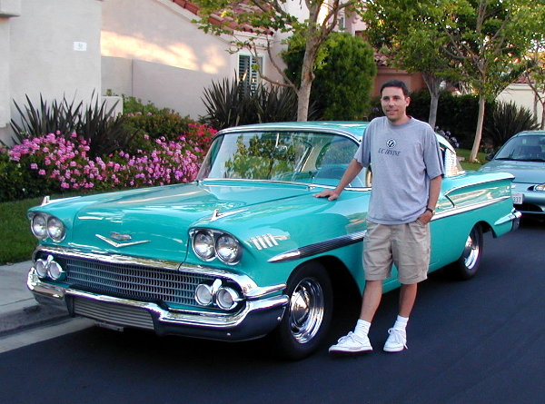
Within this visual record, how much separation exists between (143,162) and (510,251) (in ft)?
18.3

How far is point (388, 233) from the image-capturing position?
4863 mm

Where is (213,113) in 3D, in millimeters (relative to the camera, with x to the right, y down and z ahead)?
(-1248, -1849, 14953)

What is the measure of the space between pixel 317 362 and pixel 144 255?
4.46ft

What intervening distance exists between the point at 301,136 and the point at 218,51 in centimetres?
1185

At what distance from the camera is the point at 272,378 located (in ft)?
14.6

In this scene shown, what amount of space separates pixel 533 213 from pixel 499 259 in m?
2.39

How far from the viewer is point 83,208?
4801mm

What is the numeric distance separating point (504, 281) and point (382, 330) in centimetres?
226

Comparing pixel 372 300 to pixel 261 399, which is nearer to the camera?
pixel 261 399

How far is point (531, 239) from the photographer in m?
9.68

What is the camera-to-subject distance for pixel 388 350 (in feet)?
16.2

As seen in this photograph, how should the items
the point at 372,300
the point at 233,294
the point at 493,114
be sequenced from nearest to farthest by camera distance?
the point at 233,294 < the point at 372,300 < the point at 493,114

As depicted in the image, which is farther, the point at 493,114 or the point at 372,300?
the point at 493,114

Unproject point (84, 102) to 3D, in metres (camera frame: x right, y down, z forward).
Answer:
(-3.14, -1.67, 11.95)

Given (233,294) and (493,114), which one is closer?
(233,294)

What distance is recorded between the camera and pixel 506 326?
18.5 ft

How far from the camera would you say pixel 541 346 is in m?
5.16

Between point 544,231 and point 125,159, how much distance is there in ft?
20.9

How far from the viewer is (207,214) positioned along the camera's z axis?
443cm

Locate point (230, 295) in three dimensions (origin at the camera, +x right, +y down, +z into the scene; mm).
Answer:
(-246, 546, 4156)

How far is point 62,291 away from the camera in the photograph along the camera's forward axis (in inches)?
184

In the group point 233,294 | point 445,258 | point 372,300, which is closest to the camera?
point 233,294
